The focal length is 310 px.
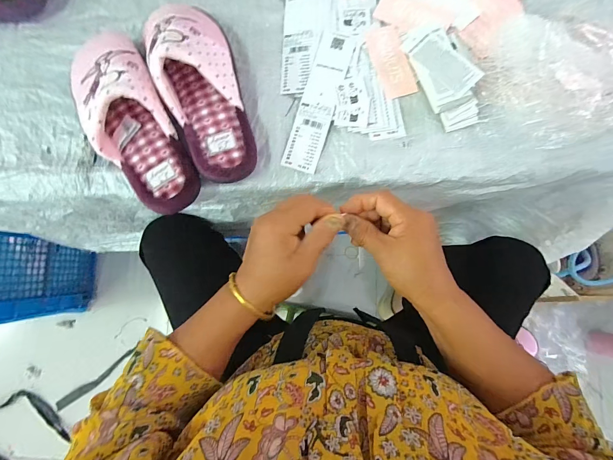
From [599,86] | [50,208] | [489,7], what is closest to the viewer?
[599,86]

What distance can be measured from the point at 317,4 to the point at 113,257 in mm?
844

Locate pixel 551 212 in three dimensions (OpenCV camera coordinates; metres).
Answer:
(0.392, -0.028, 0.489)

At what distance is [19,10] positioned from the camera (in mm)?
418

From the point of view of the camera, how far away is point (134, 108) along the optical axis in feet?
1.23

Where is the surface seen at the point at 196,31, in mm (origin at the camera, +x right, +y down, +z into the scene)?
(-127, -230, 353)

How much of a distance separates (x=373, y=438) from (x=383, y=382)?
5.5cm

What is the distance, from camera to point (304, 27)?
40.6 centimetres

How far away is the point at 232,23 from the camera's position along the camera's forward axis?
41.7 cm

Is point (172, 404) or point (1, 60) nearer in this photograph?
point (172, 404)

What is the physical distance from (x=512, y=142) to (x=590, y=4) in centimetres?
20.9

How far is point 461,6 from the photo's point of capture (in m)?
0.40

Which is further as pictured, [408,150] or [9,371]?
[9,371]

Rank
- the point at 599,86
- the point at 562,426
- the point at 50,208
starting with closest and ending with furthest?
the point at 562,426
the point at 599,86
the point at 50,208

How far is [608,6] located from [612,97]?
5.48 inches

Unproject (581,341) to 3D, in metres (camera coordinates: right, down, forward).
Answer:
(0.737, 0.299, 0.820)

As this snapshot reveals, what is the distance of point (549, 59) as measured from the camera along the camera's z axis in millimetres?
337

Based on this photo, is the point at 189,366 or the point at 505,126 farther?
the point at 505,126

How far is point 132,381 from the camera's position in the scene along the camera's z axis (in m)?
0.29

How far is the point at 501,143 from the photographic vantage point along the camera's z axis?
37.1cm

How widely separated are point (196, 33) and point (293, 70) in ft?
0.40

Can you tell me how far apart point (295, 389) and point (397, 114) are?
330mm

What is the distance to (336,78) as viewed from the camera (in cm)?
38.6
